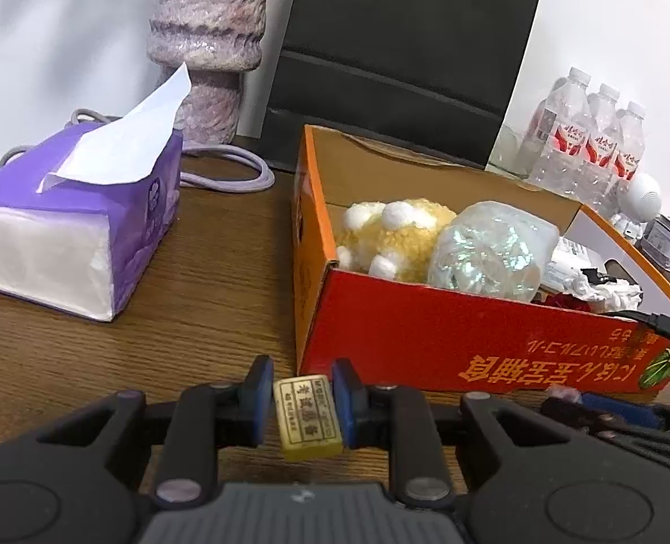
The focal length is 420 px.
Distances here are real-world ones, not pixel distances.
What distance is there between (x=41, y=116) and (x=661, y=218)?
1062mm

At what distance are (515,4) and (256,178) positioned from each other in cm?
33.5

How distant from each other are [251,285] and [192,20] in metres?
0.283

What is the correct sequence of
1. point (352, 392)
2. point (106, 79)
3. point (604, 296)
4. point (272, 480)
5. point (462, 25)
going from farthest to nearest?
point (106, 79) → point (462, 25) → point (604, 296) → point (272, 480) → point (352, 392)

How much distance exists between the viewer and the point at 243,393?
0.102 meters

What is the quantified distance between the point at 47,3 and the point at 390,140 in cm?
52.4

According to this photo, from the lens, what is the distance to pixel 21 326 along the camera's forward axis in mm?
181

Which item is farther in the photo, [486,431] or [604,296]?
[604,296]

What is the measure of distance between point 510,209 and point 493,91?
0.276m

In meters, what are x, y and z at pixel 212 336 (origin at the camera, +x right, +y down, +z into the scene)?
(-0.066, 0.035, 0.220)

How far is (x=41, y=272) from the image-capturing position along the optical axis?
0.180 metres

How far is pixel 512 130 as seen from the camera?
1.794 ft

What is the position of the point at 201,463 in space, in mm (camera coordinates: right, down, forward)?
(-23, 34, 66)

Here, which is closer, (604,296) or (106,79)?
(604,296)

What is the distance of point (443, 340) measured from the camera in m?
0.198

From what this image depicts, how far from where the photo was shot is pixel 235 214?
33.9cm

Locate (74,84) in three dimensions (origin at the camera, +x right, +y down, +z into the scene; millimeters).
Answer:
(-370, -270, 480)

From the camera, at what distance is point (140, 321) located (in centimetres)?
21.4

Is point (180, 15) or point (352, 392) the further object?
point (180, 15)

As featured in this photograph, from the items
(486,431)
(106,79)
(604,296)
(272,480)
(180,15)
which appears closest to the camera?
(486,431)

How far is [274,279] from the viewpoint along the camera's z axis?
0.909 ft

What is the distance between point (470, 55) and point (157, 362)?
409mm

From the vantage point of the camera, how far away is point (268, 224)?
0.337 metres
